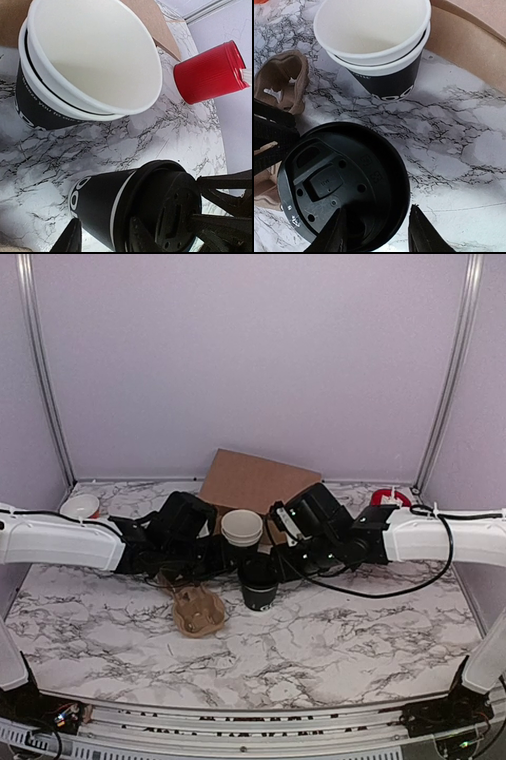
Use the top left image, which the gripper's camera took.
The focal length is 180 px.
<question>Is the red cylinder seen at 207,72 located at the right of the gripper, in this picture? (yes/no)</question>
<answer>Yes.</answer>
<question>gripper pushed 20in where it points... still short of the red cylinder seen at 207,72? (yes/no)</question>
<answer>No.</answer>
